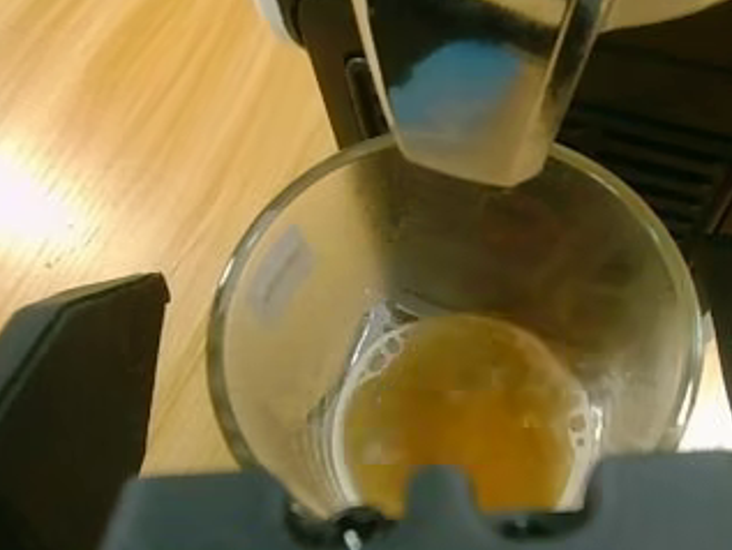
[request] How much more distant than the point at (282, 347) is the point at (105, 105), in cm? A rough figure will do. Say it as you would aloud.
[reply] Seventeen centimetres.
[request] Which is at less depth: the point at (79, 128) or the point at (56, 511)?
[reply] The point at (56, 511).
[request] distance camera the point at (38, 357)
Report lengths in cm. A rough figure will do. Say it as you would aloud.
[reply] Nine centimetres.
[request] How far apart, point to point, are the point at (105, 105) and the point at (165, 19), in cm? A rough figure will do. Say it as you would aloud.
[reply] Five centimetres.
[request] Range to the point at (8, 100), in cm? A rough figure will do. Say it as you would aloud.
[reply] Thirty centimetres.
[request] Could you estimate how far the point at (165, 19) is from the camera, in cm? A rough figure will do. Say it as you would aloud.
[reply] Thirty-one centimetres.
